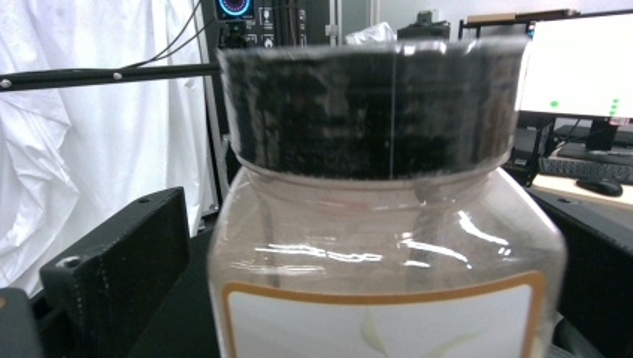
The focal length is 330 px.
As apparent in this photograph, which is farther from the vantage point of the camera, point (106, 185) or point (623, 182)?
point (106, 185)

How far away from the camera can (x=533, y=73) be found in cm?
126.9

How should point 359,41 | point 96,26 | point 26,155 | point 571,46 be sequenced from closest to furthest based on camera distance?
point 571,46
point 26,155
point 96,26
point 359,41

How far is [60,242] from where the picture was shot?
148.4 centimetres

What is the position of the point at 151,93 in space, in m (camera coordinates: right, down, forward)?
(-0.833, -0.432, 1.636)

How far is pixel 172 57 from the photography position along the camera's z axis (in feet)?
5.485

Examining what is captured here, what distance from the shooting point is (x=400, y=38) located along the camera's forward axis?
2225mm

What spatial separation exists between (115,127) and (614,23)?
6.743ft

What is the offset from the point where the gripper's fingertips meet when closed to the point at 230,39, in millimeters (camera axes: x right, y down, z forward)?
(-306, -490, 1013)

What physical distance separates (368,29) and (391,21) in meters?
0.417

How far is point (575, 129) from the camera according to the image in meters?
2.276

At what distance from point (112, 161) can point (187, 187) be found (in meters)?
0.382

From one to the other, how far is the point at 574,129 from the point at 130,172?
286.1 cm

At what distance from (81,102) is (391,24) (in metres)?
2.562

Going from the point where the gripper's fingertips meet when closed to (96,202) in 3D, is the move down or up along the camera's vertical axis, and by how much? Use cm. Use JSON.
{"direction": "down", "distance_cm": 10.8}

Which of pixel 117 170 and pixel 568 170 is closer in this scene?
pixel 568 170

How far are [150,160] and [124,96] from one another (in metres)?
0.337

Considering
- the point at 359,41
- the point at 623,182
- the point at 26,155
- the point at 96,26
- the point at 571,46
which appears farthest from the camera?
the point at 359,41

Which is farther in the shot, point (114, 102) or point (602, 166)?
point (114, 102)

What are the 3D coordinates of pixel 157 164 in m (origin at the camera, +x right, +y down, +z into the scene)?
(-0.837, -0.072, 1.709)

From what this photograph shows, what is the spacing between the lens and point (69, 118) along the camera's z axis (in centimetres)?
143.7

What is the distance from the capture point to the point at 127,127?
5.301 ft

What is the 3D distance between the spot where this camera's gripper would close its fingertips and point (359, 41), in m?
2.734

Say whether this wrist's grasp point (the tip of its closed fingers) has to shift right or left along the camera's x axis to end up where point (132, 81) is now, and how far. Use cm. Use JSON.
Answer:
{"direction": "left", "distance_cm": 57.1}

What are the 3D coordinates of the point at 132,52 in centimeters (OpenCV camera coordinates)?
(-90.4, -61.7, 158.3)

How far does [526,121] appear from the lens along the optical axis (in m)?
2.409

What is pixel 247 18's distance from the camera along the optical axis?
1.083 meters
